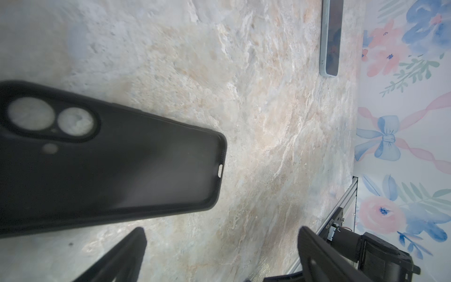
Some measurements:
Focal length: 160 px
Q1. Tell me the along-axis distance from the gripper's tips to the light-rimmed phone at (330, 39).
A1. 28.6 centimeters

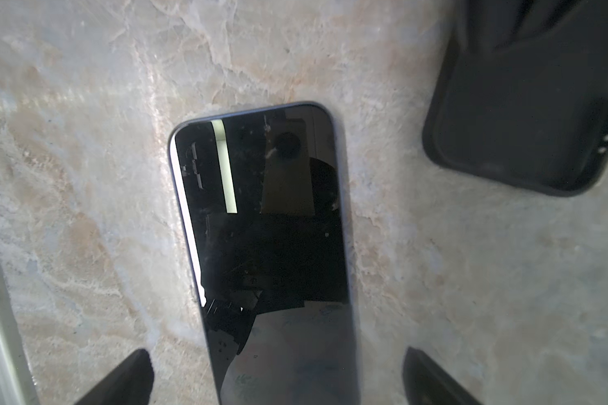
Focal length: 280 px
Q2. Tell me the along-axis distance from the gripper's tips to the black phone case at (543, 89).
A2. 6.1 centimeters

